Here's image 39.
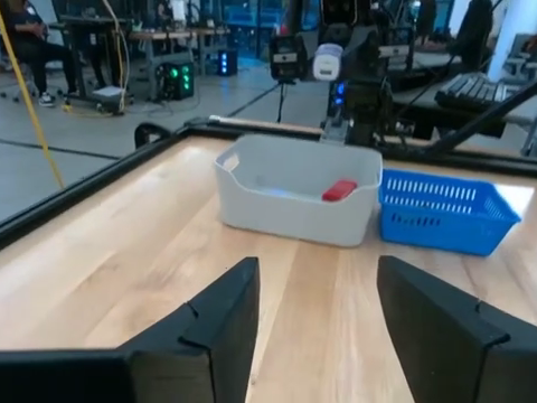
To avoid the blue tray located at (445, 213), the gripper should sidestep left.
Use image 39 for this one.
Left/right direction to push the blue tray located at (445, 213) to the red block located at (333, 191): left.
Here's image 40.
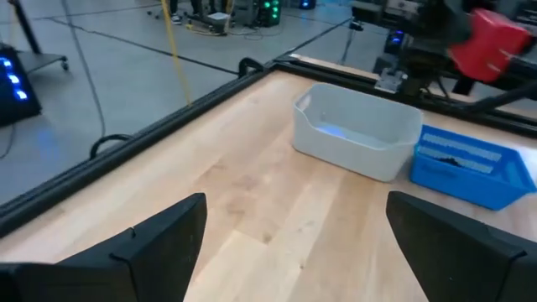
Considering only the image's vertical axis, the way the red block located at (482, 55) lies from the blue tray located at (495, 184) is up.
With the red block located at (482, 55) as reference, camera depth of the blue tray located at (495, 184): farther.
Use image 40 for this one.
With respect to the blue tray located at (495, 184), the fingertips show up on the left side of the frame.
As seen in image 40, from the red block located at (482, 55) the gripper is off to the left.
